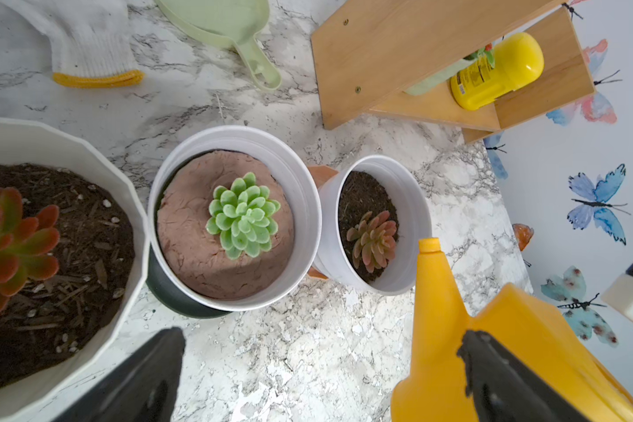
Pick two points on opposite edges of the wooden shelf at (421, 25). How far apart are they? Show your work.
True size ≈ 43.3 cm
Endpoints: (316, 30), (572, 20)
Size in pixels = sqrt((572 - 316)^2 + (30 - 20)^2) = 256 px
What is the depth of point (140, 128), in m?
0.30
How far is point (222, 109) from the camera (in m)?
0.36
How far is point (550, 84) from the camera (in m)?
0.52
